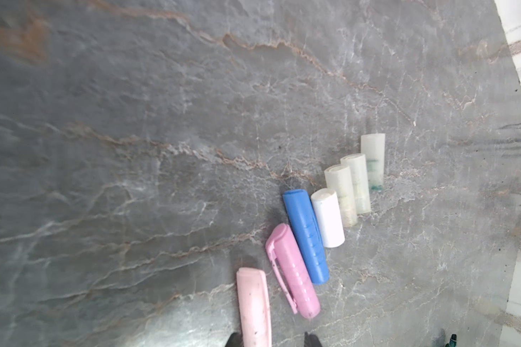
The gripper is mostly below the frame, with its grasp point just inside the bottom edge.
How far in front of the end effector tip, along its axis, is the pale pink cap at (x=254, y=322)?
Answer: Roughly 0.8 in.
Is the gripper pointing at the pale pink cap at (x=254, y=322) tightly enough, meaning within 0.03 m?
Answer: Yep.
